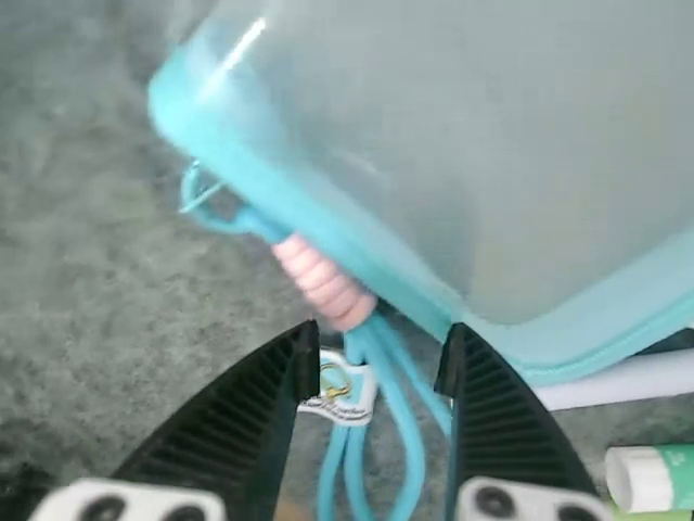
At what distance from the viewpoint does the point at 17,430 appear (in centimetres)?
17.6

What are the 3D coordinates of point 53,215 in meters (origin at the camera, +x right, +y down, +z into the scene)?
(-0.083, -0.012, 0.134)

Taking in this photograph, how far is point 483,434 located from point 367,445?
8.9 cm

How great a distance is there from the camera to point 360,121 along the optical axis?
118 mm

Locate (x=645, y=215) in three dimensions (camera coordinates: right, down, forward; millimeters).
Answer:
(75, -12, 128)

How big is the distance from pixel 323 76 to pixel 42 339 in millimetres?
121

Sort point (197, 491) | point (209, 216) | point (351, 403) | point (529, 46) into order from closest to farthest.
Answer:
point (197, 491) < point (529, 46) < point (209, 216) < point (351, 403)

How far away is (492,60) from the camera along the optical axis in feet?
0.366

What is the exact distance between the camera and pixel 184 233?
0.134 metres

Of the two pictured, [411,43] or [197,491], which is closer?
[197,491]

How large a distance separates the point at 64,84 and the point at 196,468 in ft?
0.310

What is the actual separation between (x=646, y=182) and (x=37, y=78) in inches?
5.96

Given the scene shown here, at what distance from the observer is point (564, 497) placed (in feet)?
0.250

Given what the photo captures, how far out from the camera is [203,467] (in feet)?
0.270

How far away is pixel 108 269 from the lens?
14.1 cm

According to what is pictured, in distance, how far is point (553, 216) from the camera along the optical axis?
12.9 cm

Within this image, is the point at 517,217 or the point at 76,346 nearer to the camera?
the point at 517,217
